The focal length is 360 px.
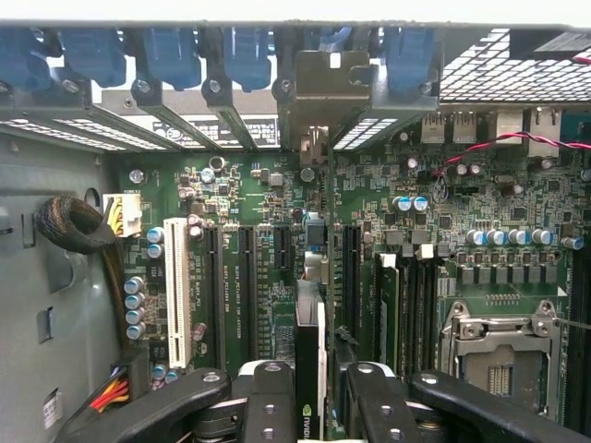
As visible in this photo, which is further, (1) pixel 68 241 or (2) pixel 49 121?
(1) pixel 68 241

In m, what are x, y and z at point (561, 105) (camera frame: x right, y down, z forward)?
(0.136, -0.061, 0.184)

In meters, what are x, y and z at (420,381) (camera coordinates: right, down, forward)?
(0.035, 0.044, 0.102)

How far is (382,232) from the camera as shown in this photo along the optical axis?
0.717 ft

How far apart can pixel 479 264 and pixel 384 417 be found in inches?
6.63

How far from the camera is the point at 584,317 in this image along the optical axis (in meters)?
0.23

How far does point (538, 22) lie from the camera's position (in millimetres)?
66

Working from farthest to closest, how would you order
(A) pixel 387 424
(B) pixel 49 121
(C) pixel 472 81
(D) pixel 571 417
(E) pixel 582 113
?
1. (D) pixel 571 417
2. (E) pixel 582 113
3. (C) pixel 472 81
4. (B) pixel 49 121
5. (A) pixel 387 424

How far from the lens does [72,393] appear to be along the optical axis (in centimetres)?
17.6

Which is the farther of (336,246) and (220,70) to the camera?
(336,246)

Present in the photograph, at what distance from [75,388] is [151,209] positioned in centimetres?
10.0

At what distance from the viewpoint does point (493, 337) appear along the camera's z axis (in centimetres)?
22.1

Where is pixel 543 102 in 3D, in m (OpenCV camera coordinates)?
(0.125, -0.062, 0.181)

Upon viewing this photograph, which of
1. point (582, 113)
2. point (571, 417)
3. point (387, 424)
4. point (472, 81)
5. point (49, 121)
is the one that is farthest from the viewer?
point (571, 417)

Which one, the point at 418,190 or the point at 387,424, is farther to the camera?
the point at 418,190

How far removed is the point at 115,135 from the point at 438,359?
0.22m

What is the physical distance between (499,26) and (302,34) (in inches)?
1.84

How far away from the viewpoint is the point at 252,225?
0.709 ft

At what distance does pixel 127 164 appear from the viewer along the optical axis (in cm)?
21.1

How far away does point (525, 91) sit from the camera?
0.534ft

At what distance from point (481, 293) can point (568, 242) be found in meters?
0.06

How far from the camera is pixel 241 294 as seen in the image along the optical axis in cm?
21.9

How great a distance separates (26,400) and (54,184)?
9.2 cm
